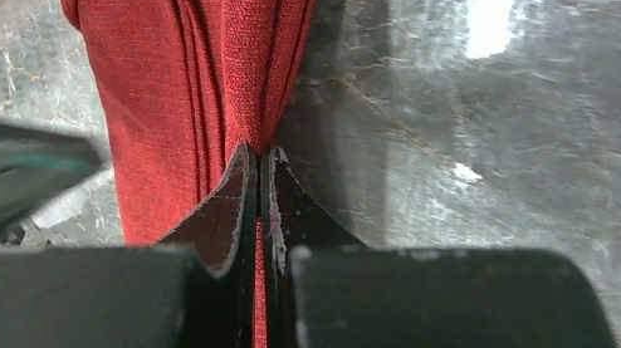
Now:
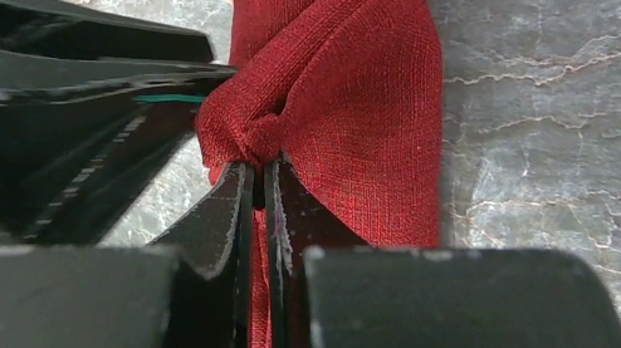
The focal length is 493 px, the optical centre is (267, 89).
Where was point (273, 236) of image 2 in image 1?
on the gripper
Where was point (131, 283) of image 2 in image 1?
on the gripper
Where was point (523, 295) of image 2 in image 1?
on the gripper
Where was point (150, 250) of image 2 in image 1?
on the gripper
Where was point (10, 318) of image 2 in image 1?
on the gripper
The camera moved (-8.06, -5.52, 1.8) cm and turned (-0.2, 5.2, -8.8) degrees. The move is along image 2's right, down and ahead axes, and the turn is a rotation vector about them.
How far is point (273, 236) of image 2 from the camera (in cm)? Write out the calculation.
In image 1: it moves with the camera, so can't triangulate
Estimated depth: about 8.2 cm
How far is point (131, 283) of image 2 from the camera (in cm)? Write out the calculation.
In image 1: it moves with the camera, so can't triangulate
Estimated depth: about 3.3 cm
